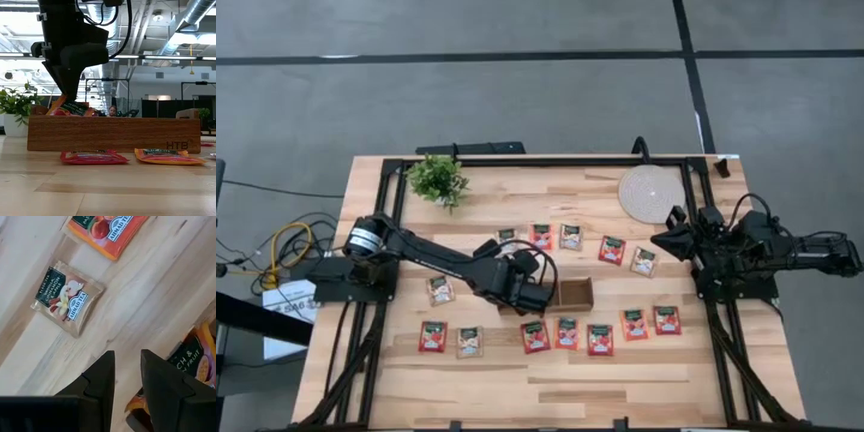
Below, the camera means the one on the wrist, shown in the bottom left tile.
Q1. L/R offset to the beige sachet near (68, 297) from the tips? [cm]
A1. 5.9 centimetres to the left to line up with the beige sachet near (68, 297).

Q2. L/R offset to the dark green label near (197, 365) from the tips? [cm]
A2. 4.2 centimetres to the right to line up with the dark green label near (197, 365).

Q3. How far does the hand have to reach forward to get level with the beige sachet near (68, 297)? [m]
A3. I'd say 0.120 metres.

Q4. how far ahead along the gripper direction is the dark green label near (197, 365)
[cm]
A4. About 0.7 centimetres, forward only.

